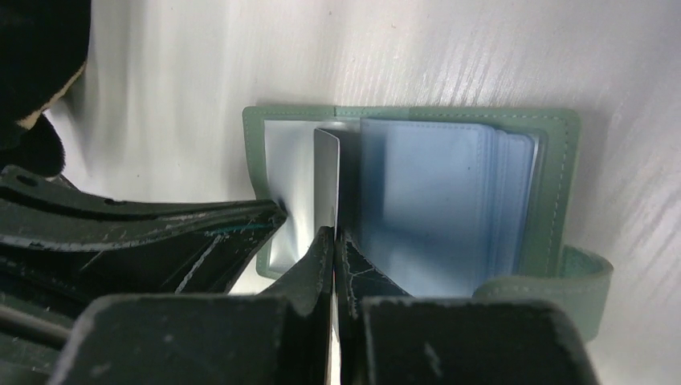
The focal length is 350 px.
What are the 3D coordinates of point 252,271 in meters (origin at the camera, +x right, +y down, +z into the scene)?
(-0.057, 0.051, 0.229)

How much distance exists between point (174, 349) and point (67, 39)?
0.365 metres

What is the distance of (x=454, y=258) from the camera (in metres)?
0.140

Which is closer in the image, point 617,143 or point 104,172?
point 617,143

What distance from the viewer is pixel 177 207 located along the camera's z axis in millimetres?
170

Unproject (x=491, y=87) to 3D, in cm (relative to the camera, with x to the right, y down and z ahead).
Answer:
(5.5, -3.8, 12.4)

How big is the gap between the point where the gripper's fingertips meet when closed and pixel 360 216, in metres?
0.021

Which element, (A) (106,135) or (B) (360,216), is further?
(A) (106,135)

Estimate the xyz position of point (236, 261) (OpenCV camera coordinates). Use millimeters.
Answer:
(-54, 36, 182)

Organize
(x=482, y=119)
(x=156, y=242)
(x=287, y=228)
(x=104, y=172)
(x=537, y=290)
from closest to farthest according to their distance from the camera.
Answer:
(x=537, y=290), (x=482, y=119), (x=156, y=242), (x=287, y=228), (x=104, y=172)

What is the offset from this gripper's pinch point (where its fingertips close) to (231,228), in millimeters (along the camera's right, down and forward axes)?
(-52, 1, 25)

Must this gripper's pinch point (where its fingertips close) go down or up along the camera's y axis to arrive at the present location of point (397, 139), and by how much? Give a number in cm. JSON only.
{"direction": "up", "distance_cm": 4.0}

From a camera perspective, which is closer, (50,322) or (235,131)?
(50,322)

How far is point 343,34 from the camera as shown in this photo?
0.156m

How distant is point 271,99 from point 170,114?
0.106 metres

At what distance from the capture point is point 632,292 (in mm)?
111

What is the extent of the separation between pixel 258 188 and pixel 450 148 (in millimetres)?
117

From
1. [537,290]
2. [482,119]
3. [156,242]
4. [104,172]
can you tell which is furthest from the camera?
[104,172]

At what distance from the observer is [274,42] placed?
18.1cm

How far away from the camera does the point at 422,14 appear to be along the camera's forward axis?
134 mm

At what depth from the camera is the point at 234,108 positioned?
8.25 inches

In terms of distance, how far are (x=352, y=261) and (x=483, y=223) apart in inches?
2.38

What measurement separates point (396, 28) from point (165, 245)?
13.7cm

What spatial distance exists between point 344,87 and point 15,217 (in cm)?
13.7

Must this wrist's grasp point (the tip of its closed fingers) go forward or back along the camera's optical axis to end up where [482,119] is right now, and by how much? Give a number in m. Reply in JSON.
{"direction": "back", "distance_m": 0.023}

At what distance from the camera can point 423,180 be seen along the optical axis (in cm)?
14.2

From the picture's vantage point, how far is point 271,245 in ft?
0.680
